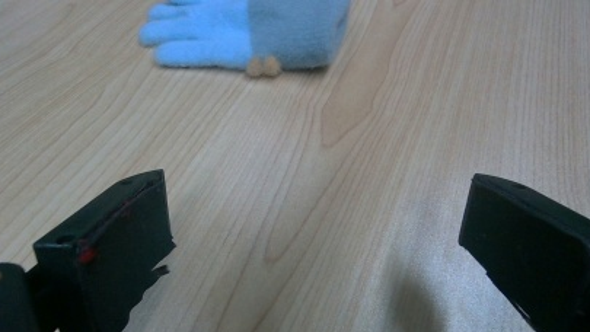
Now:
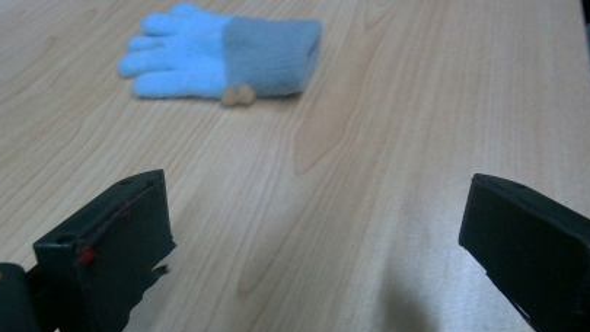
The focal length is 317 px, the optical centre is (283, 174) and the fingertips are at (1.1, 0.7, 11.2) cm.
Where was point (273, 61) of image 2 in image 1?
[300, 32]
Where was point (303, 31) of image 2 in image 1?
[333, 2]
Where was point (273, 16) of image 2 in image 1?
out of view
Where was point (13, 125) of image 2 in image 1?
[35, 89]
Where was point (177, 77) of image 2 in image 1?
[200, 47]
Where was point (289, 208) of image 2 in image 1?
[315, 180]
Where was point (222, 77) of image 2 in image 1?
[247, 48]
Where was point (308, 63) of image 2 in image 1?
[336, 36]
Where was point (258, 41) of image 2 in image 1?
[285, 12]
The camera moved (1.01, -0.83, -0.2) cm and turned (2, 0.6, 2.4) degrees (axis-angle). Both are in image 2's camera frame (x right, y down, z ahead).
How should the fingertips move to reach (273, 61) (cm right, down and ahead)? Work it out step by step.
Match in image 1: (300, 32)
Lens distortion: small
Corrected for the turn = (300, 32) rotated by (-2, -0.6, -2.4) degrees = (291, 45)
Shift in x = 291 − 273 = 18 px
Pixels from centre = 291 − 283 = 8 px
Depth = (focal length × move right − pixels from centre × move ahead) / shift = (317 × 1.01 − 8 × (-0.2)) / 18 = (320.17 − (-1.6)) / 18 = 321.77 / 18 = 17.9 cm
Right of the camera = (x − centre x) × depth / focal length = (273 − 283) × 17.9 / 317 = -0.6 cm
Down from the camera = (y − centre y) × depth / focal length = (61 − 174) × 17.9 / 317 = -6.4 cm
From the fingertips = (right, down, depth) − fingertips = (-0.6, -6.4, 17.9) − (1.1, 0.7, 11.2) = (-1.7, -7.1, 6.7) cm
Would closing now pinch that exact spot? no
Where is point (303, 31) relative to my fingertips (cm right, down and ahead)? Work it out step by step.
Match in image 1: (333, 2)
Lens distortion: small
Corrected for the turn = (333, 2) rotated by (-2, -0.6, -2.4) degrees = (322, 14)
Shift in x = 322 − 303 = 19 px
Pixels from centre = 322 − 283 = 39 px
Depth = (focal length × move right − pixels from centre × move ahead) / shift = (317 × 1.01 − 39 × (-0.2)) / 19 = (320.17 − (-7.8)) / 19 = 327.97 / 19 = 17.3 cm
Right of the camera = (x − centre x) × depth / focal length = (303 − 283) × 17.3 / 317 = 1.1 cm
Down from the camera = (y − centre y) × depth / focal length = (31 − 174) × 17.3 / 317 = -7.8 cm
From the fingertips = (right, down, depth) − fingertips = (1.1, -7.8, 17.3) − (1.1, 0.7, 11.2) = (0.0, -8.5, 6.1) cm
Would closing now pinch that exact spot? no
